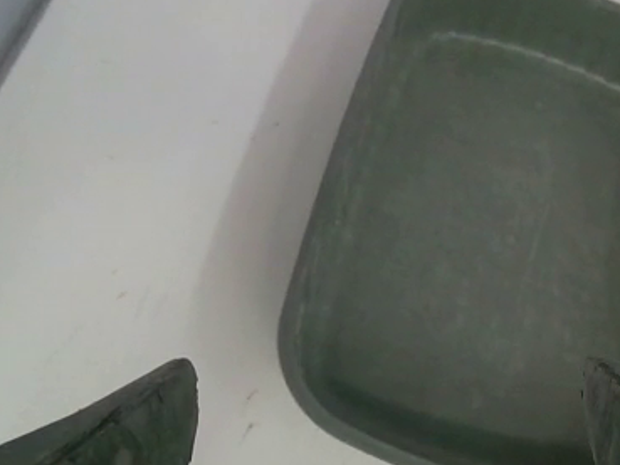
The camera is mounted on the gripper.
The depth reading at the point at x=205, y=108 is 48 cm.
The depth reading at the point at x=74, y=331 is 41 cm.
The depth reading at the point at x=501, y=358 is 41 cm.
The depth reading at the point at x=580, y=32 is 48 cm.
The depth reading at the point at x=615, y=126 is 49 cm.
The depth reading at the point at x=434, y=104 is 49 cm.
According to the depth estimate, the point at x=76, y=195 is 44 cm from the camera.
